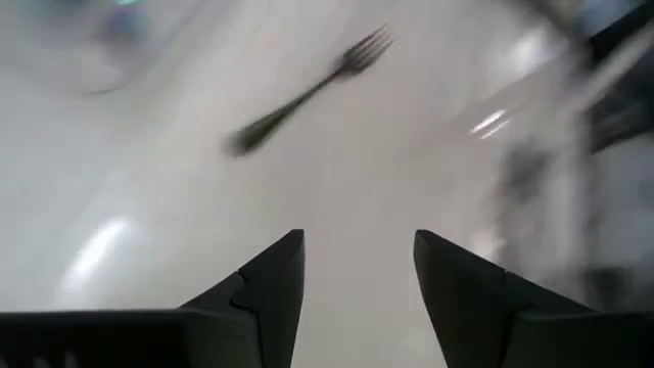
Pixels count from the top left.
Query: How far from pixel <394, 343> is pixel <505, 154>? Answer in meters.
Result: 0.337 m
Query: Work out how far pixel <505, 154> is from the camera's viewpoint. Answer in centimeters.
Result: 49.4 cm
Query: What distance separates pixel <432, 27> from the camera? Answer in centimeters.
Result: 50.0 cm
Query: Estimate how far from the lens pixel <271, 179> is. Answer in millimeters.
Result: 300 mm
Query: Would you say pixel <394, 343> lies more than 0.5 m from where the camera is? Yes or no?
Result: no
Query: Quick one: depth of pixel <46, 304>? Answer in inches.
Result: 7.8 in
